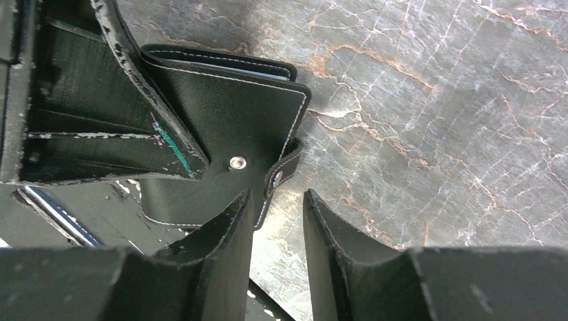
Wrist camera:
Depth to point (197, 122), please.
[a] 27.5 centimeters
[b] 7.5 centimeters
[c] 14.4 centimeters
c
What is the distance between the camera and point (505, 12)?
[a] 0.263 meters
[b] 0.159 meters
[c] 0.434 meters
b
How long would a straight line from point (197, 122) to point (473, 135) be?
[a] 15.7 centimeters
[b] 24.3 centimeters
a
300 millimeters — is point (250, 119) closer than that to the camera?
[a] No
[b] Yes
b
